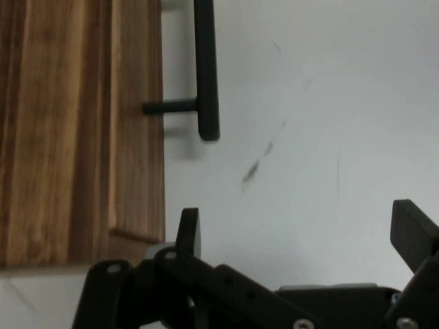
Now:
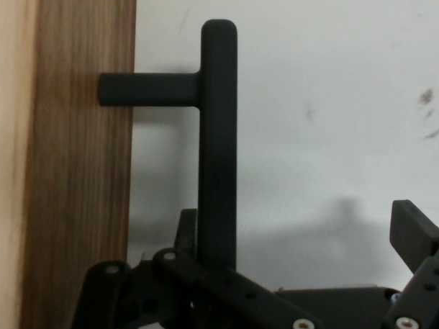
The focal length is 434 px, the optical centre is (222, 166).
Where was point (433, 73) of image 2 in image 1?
out of view
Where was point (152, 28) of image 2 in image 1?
out of view
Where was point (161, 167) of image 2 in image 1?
[232, 31]
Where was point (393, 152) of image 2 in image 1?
[367, 9]
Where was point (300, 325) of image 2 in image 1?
on the gripper
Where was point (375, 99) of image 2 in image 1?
out of view
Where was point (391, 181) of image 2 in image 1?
[368, 24]
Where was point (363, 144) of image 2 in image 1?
[350, 7]
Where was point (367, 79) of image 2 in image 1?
out of view
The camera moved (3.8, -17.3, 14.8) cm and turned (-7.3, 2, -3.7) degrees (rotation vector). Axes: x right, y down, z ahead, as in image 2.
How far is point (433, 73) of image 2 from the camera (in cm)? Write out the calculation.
In image 1: out of view, so can't triangulate
Depth ≈ 23.2 cm
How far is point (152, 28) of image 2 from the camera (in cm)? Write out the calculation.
In image 1: out of view, so can't triangulate
Depth ≈ 24.3 cm
